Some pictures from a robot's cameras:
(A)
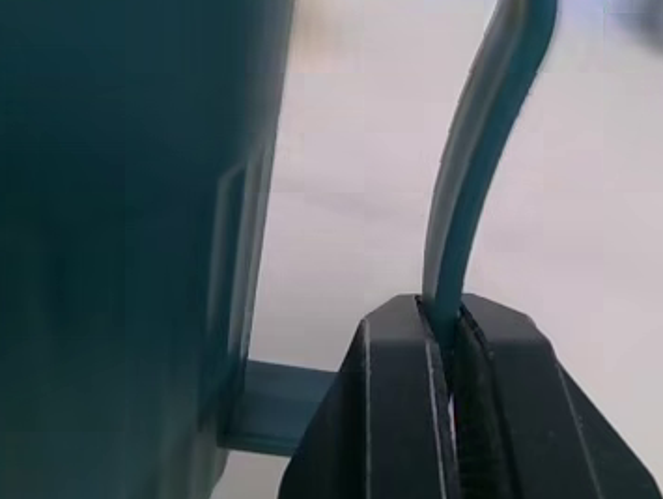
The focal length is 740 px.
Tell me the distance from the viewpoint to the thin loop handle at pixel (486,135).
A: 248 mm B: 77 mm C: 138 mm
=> B
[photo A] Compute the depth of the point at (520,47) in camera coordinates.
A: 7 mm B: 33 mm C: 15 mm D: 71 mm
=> D
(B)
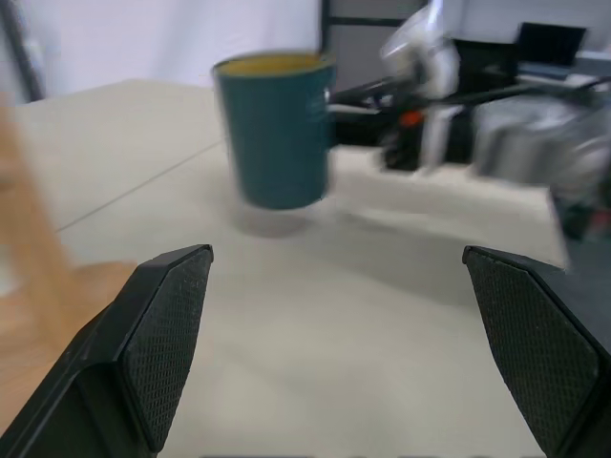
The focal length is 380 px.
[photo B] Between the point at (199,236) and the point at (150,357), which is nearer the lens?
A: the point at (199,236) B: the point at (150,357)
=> B
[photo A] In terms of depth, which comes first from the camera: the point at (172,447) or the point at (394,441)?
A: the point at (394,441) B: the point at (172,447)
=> A
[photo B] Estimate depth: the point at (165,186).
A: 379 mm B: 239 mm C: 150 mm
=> A
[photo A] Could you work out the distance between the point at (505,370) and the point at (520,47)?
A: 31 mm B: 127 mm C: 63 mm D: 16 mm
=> A
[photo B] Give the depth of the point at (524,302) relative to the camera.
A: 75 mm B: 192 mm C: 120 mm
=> A
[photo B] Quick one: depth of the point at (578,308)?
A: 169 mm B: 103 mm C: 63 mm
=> C
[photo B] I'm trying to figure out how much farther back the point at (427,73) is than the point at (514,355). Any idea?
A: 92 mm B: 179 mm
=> B
